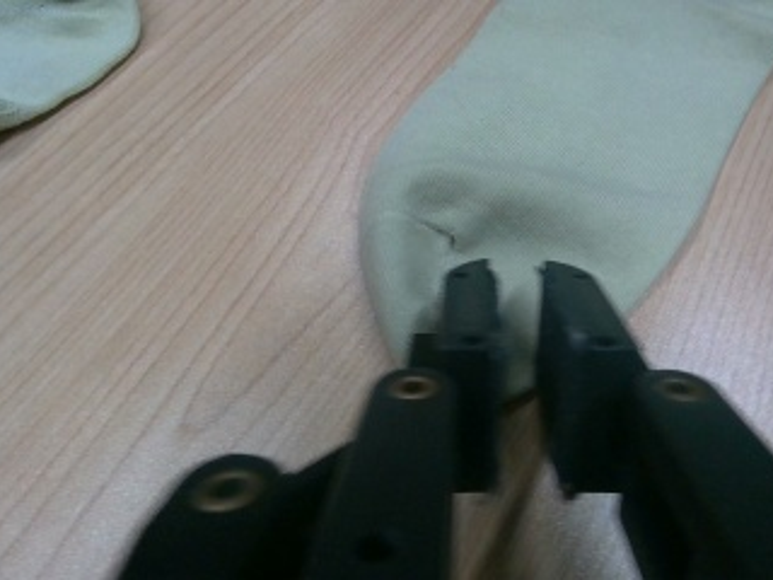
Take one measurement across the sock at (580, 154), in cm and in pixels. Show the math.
True size: about 7.8 cm
Edges: (452, 68), (690, 229)
Apparent size = sqrt((690 - 452)^2 + (229 - 68)^2) = 287 px
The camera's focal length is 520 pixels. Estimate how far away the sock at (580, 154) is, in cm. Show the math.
Depth = focal length * true size / apparent size = 520 * 7.8 / 287 = 14.1 cm
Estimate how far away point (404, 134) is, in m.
0.136
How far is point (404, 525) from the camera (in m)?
0.050
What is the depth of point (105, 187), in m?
0.131
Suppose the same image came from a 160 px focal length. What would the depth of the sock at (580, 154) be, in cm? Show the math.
Depth = focal length * true size / apparent size = 160 * 7.8 / 287 = 4.3 cm
